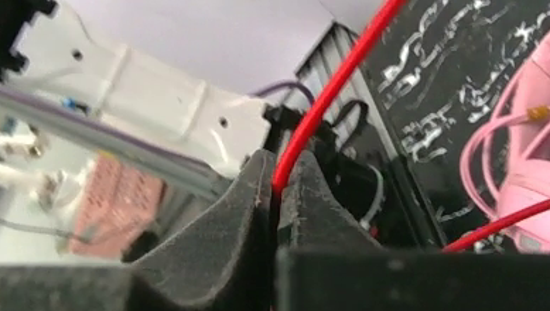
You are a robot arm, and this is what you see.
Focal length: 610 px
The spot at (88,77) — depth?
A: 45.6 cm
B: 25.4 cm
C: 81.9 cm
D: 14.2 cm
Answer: A
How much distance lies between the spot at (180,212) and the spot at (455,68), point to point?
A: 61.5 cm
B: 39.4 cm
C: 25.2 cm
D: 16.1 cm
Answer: A
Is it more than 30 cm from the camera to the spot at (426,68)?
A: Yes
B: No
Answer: A
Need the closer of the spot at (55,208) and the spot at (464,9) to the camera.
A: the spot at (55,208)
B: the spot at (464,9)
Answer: B
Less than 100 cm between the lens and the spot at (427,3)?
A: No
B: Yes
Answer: B
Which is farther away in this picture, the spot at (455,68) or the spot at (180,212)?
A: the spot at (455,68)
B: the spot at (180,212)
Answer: B
